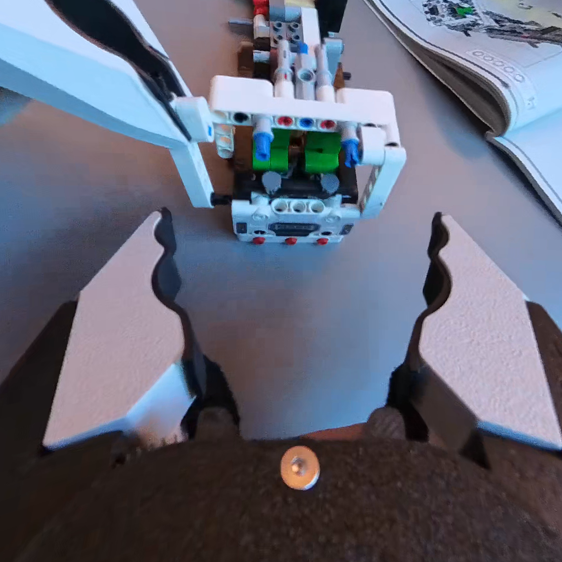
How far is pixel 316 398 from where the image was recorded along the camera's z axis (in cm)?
15.0

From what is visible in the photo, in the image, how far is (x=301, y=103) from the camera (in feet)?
0.37

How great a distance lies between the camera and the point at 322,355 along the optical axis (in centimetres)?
15.6

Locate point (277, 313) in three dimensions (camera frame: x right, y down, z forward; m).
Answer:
(-0.001, 0.014, 0.159)

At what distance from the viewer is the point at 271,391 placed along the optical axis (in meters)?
0.15

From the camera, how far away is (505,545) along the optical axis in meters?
0.04

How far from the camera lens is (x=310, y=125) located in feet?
0.38

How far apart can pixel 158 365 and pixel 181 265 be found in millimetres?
94

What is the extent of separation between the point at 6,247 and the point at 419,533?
0.19 meters

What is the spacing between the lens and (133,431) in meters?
0.07

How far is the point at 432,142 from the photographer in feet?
0.63

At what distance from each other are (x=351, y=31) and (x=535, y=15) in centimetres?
15.2

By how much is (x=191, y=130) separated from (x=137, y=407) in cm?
8.5

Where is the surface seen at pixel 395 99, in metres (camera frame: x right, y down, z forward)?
(0.077, -0.122, 0.200)

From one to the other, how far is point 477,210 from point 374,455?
7.05 inches

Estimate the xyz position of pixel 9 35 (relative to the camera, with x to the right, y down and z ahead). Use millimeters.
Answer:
(-63, -58, 75)

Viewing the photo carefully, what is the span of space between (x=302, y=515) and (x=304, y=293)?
11.7 cm

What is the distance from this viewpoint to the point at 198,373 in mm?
85
